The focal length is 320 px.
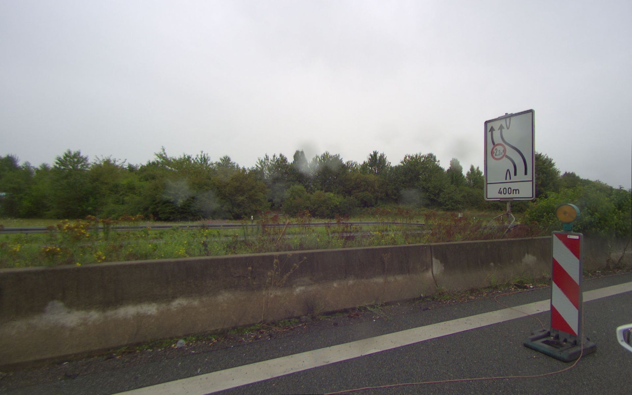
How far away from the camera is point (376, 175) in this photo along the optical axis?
64252 millimetres

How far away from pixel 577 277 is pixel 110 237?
28.2ft

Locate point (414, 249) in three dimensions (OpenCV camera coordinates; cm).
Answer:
(153, 76, 516)

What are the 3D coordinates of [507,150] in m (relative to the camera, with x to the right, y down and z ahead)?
(4.65, -1.16, 7.96)

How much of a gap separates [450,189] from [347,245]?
6280 cm

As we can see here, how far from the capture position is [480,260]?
5.83 m

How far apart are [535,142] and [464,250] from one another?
3675 mm

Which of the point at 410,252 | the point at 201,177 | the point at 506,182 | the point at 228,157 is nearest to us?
the point at 410,252

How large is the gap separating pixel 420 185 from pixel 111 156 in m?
50.8

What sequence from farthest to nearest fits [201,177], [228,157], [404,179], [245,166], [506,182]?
[228,157]
[404,179]
[245,166]
[201,177]
[506,182]

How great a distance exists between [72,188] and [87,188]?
212 centimetres

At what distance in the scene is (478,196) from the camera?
8514 mm

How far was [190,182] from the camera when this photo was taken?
3304 centimetres

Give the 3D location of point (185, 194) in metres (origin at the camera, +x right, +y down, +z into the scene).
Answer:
(-13.20, -0.56, 32.16)

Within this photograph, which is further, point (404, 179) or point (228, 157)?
point (228, 157)

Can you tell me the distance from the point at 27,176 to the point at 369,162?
56472 mm

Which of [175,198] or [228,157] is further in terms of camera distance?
[228,157]

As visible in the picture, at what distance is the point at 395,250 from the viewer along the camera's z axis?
195 inches

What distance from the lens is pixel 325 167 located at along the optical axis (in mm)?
62549

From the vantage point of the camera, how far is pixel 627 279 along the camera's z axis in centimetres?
642

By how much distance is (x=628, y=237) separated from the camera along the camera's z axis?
8826 millimetres

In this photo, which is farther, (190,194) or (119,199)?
(119,199)

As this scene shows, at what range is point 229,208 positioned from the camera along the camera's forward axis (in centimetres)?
3479
